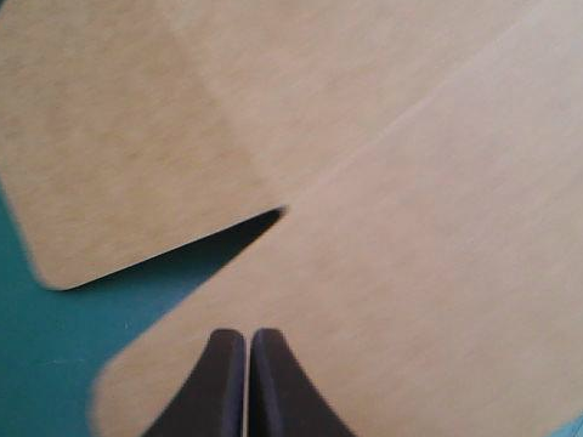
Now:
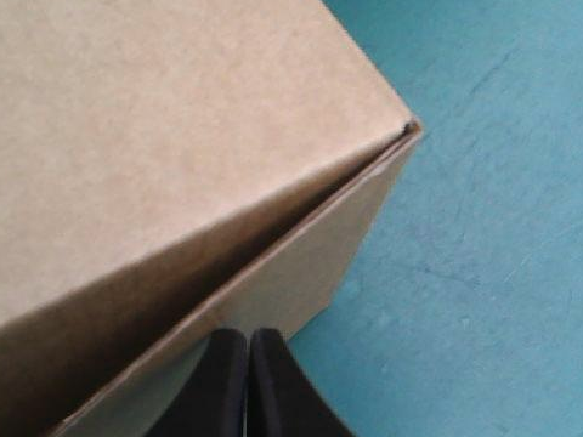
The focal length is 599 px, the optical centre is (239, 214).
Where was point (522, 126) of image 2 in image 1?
out of view
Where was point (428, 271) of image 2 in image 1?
out of view
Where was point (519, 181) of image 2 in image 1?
out of view
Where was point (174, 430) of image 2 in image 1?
on the gripper
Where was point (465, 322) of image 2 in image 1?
out of view
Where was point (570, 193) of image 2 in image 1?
out of view
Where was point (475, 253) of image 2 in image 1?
out of view
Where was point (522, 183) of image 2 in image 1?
out of view
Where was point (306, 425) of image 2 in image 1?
on the gripper
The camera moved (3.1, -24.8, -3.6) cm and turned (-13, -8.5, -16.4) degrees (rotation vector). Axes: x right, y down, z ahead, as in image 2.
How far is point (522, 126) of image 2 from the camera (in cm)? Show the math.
Same point in image 1: out of view, so can't triangulate
Depth: about 29.0 cm
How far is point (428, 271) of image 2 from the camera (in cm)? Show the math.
Same point in image 1: out of view, so can't triangulate
Depth: about 28.4 cm
